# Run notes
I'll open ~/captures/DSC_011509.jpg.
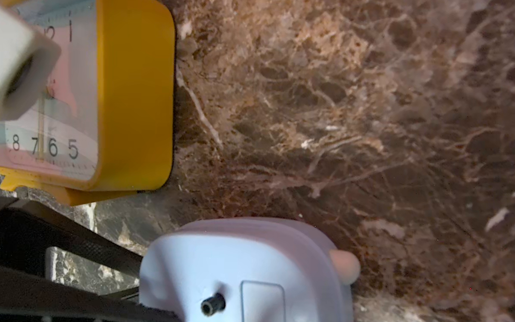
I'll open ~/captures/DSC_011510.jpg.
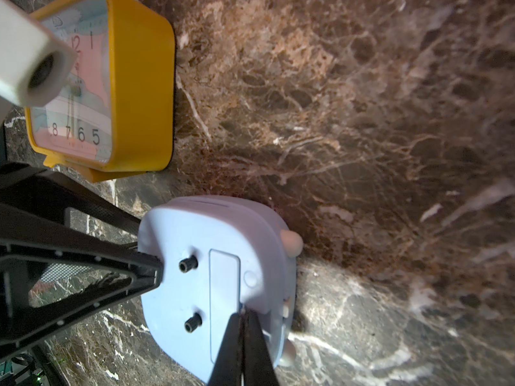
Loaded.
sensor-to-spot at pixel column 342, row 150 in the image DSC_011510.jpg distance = 10.6 cm.
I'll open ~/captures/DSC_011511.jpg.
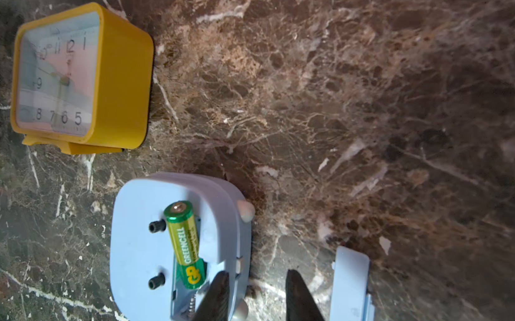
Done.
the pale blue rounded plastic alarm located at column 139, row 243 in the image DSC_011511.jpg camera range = 13.1 cm.
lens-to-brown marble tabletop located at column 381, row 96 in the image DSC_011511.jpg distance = 11.4 cm.
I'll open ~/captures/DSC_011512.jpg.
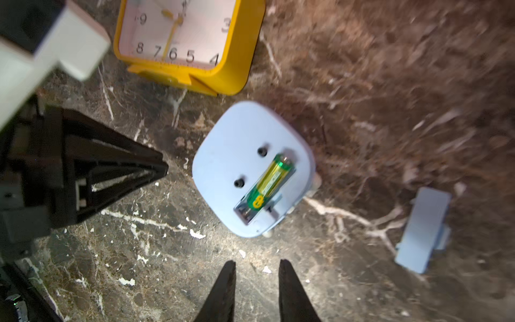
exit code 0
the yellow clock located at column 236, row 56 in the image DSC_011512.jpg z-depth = 15.8 cm.
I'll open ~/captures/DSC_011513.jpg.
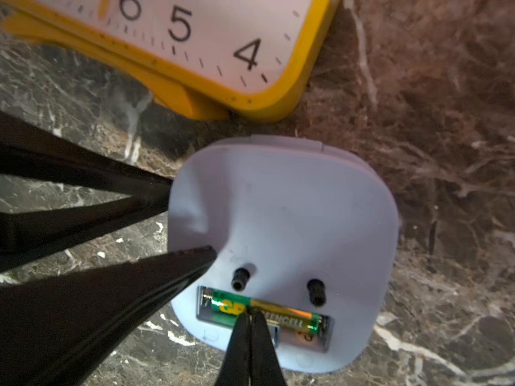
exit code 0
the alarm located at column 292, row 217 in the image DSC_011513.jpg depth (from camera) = 8.0 cm.
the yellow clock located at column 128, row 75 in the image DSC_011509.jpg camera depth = 14.7 cm.
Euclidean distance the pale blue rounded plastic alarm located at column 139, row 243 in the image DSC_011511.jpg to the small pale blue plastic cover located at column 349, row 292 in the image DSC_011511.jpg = 12.6 cm.
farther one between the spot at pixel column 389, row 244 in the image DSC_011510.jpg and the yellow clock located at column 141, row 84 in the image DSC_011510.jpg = The yellow clock located at column 141, row 84 in the image DSC_011510.jpg.
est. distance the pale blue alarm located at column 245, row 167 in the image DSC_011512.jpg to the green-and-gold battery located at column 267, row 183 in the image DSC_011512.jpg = 2.3 cm.
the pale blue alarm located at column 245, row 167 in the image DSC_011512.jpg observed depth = 14.4 cm.
